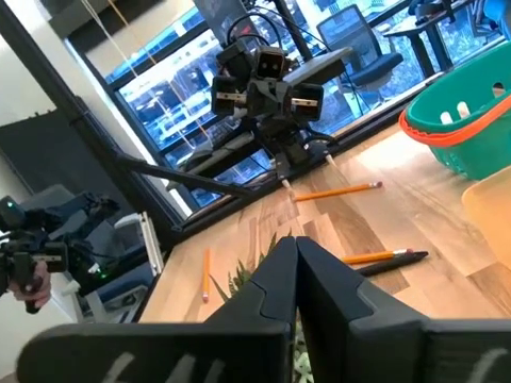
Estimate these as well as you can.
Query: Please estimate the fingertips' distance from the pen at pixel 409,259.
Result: ~28 cm
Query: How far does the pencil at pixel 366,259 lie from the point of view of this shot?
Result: ~39 cm
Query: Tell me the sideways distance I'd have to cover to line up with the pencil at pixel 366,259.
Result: right 10 cm
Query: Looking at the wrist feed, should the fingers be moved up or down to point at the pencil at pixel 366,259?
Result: down
